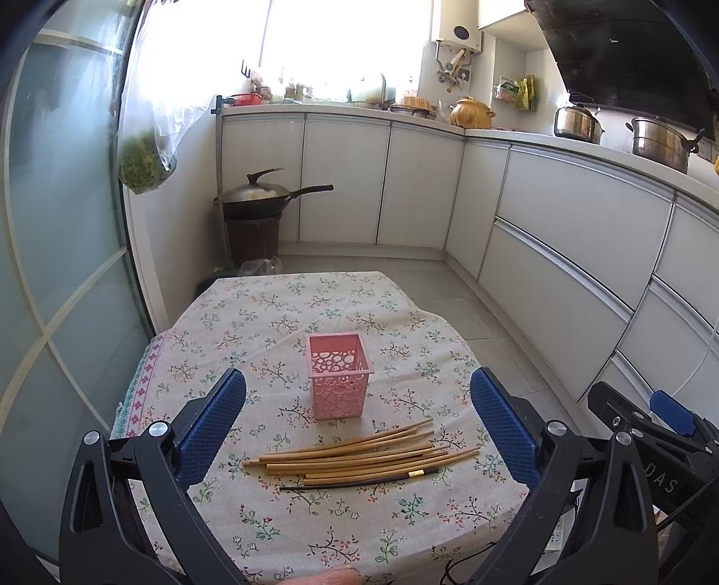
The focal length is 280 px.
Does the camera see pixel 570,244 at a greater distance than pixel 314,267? Nope.
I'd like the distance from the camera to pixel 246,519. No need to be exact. 0.2 m.
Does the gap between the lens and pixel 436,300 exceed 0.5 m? Yep.
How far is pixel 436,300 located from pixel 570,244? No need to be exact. 0.7 m.
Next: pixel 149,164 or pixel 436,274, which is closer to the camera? Pixel 149,164.
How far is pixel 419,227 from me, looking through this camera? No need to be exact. 1.5 m.
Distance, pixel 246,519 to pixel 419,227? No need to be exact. 1.5 m.
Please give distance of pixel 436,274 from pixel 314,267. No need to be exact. 0.6 m.
